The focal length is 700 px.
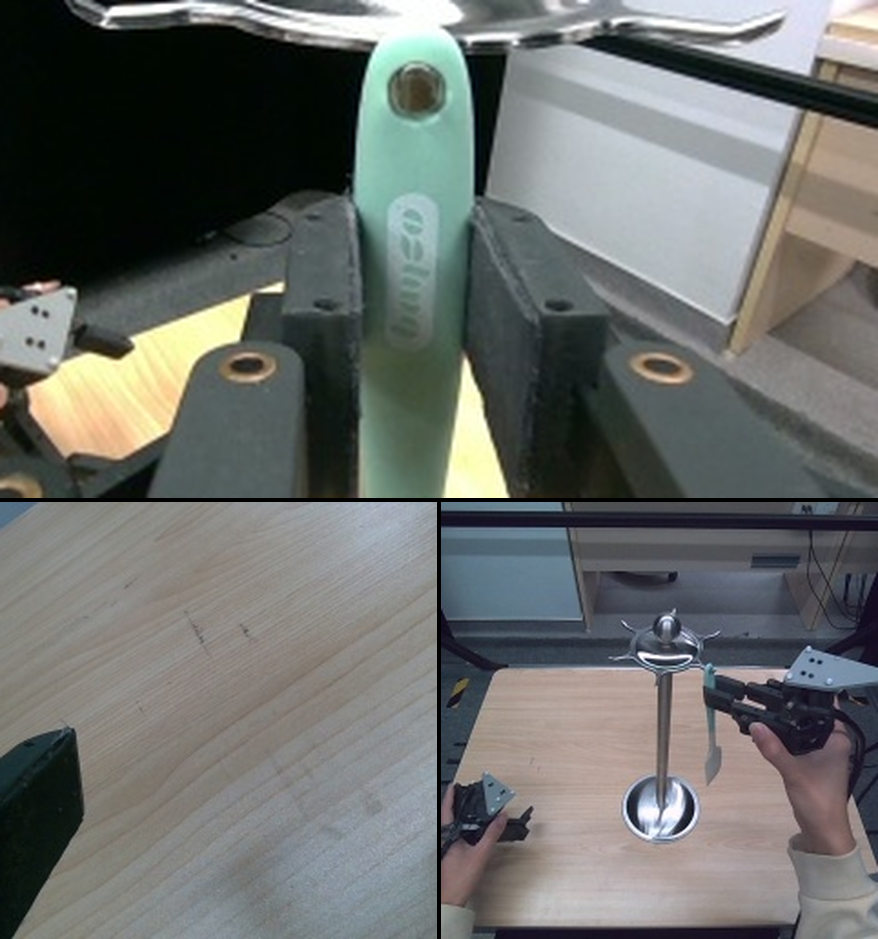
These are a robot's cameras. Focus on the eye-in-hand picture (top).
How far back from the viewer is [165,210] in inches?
64.58

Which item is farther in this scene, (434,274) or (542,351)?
(434,274)

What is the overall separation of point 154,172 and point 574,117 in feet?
3.396

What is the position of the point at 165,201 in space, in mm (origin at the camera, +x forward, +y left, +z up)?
(1628, 668, 116)

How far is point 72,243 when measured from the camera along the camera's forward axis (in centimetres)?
150.2

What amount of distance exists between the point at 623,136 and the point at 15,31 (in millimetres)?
1334

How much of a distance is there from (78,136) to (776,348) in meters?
1.653

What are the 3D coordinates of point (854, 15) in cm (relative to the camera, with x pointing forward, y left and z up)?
(137.7, -76.8, 43.9)

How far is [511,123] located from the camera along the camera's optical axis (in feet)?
6.305

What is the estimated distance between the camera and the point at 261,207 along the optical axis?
185.6 centimetres

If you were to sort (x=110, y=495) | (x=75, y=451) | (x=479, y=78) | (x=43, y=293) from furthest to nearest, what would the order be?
(x=479, y=78) → (x=75, y=451) → (x=43, y=293) → (x=110, y=495)

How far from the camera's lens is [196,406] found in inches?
2.43

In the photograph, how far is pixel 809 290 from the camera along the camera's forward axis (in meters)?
1.854

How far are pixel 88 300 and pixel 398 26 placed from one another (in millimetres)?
1779

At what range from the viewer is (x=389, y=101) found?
0.093 metres

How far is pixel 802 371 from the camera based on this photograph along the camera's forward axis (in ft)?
5.513

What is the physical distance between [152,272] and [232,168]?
1.154 ft

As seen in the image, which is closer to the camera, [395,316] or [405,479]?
[395,316]

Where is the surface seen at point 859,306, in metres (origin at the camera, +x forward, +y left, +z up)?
(1.923, -1.062, -0.143)

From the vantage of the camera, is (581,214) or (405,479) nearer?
(405,479)

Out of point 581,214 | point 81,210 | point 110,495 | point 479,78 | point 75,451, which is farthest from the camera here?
point 581,214

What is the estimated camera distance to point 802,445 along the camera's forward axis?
1.478 meters
